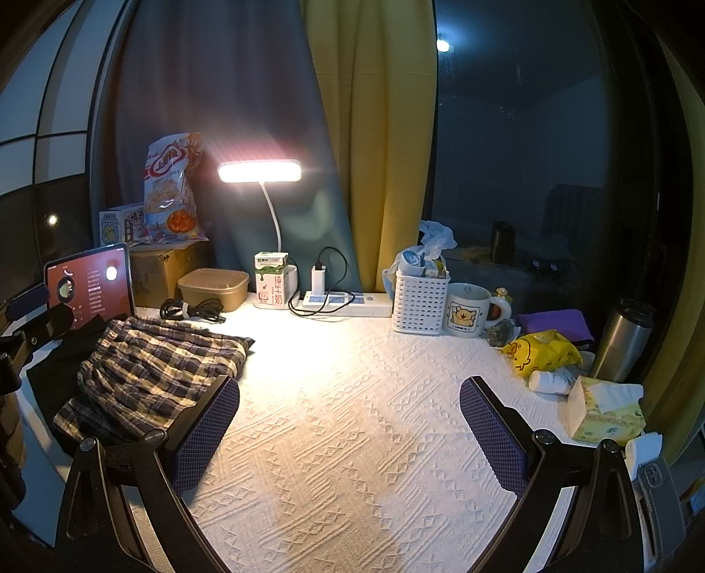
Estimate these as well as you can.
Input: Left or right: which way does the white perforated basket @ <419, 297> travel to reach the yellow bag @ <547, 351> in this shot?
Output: Right.
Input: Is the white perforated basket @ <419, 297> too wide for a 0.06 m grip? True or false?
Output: True.
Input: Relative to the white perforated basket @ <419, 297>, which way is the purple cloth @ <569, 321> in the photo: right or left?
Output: Right.
